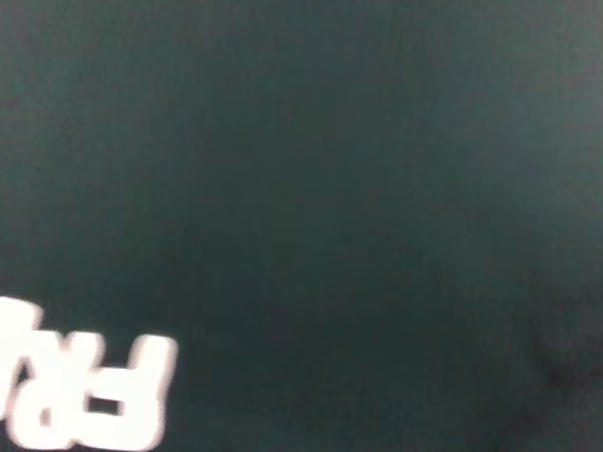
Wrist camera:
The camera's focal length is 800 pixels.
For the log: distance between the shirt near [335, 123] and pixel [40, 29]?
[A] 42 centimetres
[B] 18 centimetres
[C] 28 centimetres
[B]
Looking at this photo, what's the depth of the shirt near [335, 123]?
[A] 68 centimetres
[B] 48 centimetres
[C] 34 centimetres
[C]
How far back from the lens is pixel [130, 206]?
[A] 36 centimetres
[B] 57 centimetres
[A]
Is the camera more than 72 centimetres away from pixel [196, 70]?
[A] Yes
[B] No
[B]
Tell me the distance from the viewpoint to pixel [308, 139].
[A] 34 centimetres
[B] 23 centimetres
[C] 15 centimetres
[A]
